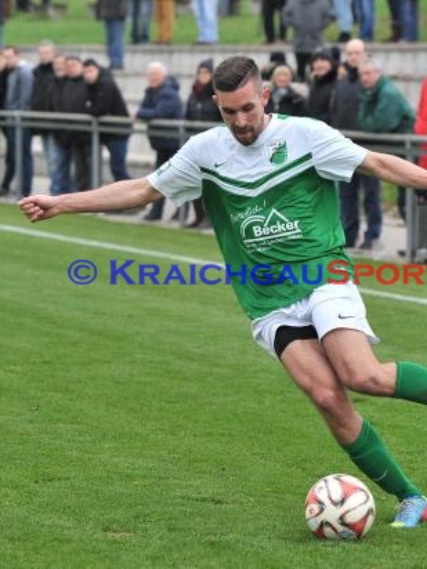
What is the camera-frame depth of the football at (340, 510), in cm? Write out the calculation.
Edges: (304, 507), (376, 507)
Actual size across the view ≈ 30.5 cm
Size in the image = 376 - 304 = 72 px
Focal length ≈ 1680 px
Distance = focal length · actual size / size in the image = 1680 · 30.5 / 72 = 711.7 cm
